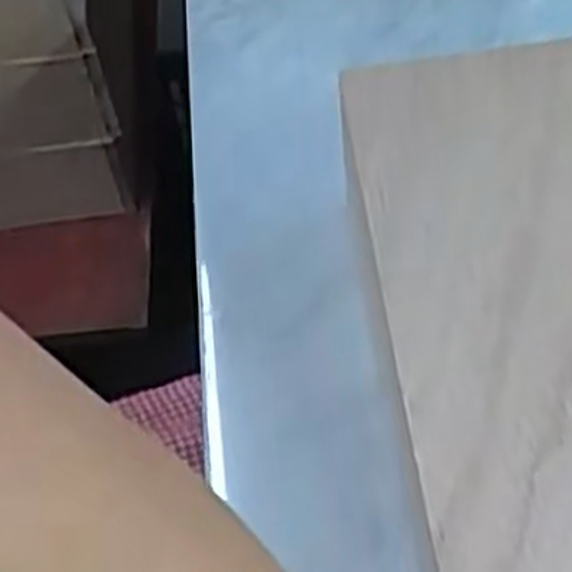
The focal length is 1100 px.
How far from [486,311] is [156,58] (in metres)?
0.862

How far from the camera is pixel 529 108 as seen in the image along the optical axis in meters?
0.368

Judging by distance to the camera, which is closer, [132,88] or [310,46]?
[310,46]

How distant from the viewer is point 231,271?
1.441 ft

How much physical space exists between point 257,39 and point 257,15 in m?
0.015

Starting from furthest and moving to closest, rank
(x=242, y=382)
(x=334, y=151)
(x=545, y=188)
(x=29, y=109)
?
(x=29, y=109), (x=334, y=151), (x=242, y=382), (x=545, y=188)

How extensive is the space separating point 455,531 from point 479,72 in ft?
0.535

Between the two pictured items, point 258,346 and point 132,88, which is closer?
point 258,346

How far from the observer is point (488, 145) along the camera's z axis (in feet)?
1.187

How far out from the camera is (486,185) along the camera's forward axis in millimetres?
355

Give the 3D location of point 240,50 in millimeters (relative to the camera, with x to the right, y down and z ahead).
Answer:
(-22, -112, 520)

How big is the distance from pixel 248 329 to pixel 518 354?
0.442ft

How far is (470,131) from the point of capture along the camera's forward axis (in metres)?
0.365

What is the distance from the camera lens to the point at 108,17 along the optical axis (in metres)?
1.099

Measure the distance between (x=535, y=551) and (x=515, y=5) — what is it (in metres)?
0.303

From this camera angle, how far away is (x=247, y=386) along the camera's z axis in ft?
1.365

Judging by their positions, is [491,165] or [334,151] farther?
[334,151]

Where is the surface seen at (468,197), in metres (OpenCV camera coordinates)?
(0.059, -0.029, 0.354)

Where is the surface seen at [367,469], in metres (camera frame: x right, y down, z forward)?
(0.029, 0.065, 0.394)

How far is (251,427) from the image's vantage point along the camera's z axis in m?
0.406

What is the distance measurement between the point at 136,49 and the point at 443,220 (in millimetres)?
846

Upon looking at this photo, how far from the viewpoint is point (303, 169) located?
46.4cm

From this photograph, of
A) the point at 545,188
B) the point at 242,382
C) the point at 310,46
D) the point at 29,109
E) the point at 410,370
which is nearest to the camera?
the point at 410,370
